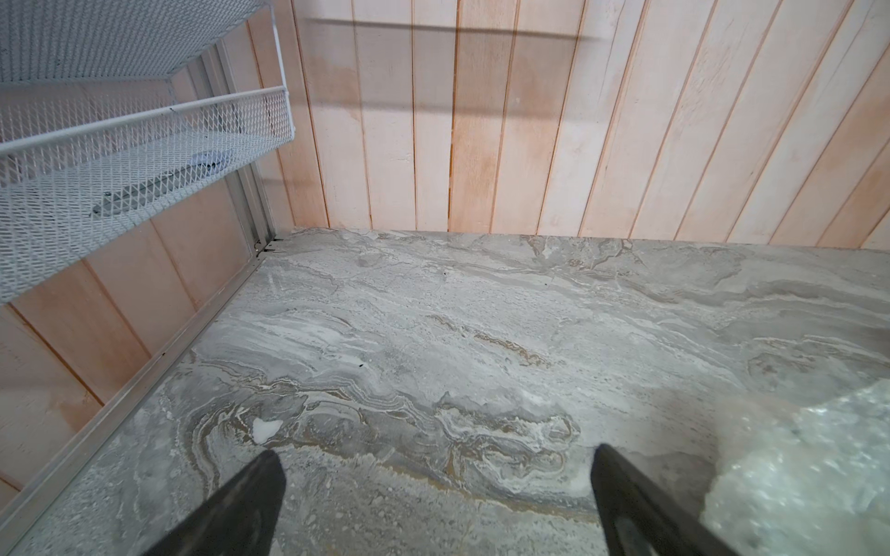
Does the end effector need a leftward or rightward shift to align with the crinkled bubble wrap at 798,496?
Right.
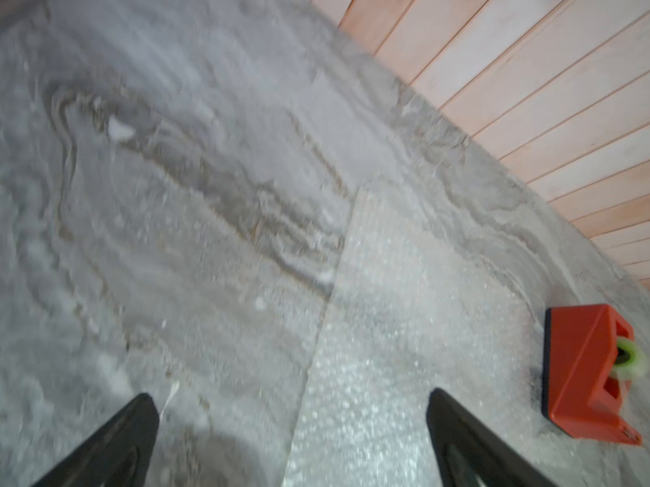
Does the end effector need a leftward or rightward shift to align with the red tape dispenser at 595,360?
Right.
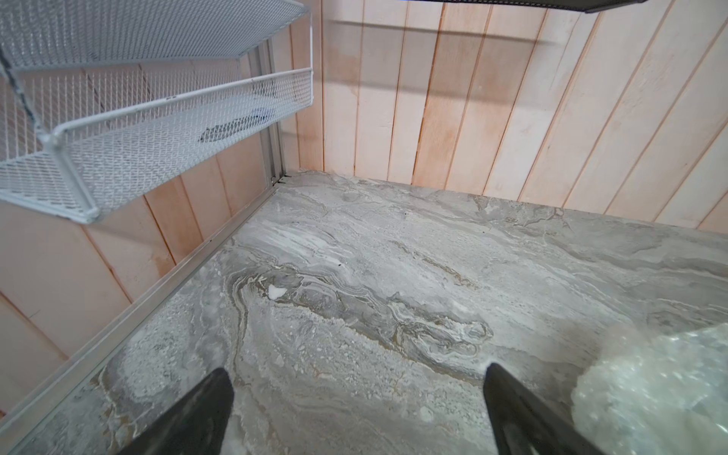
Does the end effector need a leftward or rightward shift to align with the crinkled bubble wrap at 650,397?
Right.
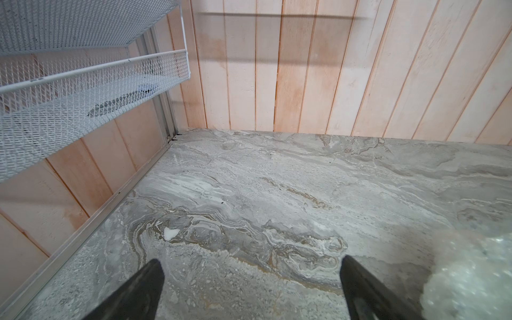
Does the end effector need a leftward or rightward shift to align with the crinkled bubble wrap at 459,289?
Right.
